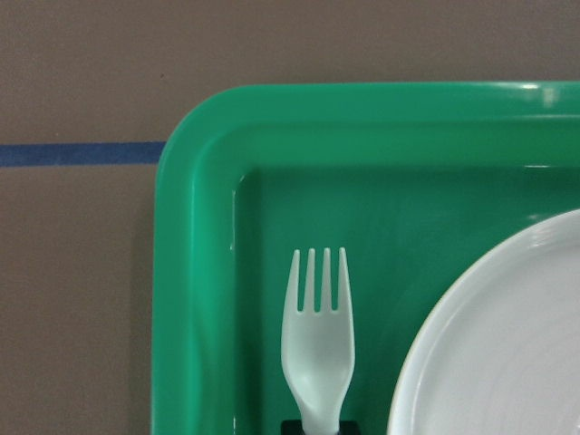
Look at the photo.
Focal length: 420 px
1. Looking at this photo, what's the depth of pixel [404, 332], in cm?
17.5cm
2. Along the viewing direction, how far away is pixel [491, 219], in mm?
178mm
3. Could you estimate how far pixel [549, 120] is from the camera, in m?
0.152m
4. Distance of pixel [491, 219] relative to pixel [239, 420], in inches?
5.3in
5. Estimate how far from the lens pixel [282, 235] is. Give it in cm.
17.8cm
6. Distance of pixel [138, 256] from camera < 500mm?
Yes
